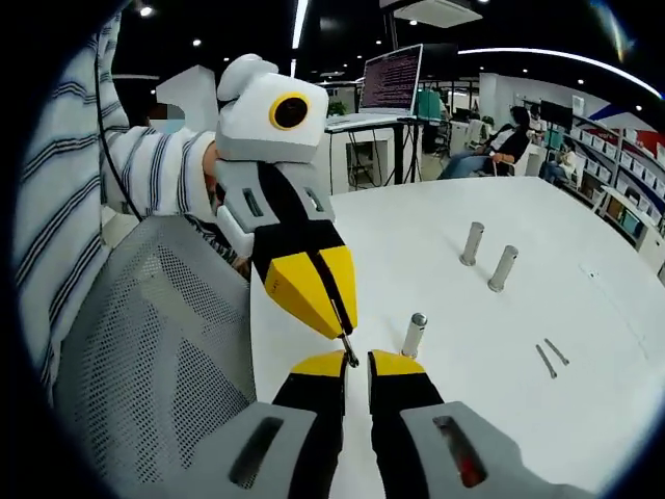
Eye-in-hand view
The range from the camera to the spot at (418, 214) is 0.416 metres.
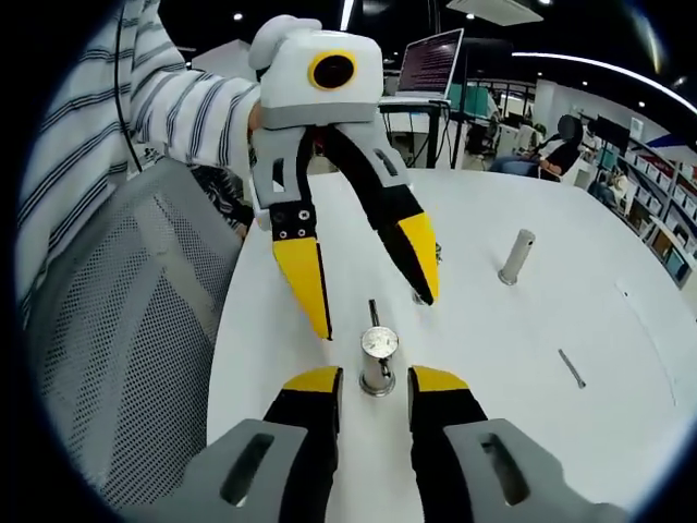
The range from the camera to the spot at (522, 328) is 0.183 metres.
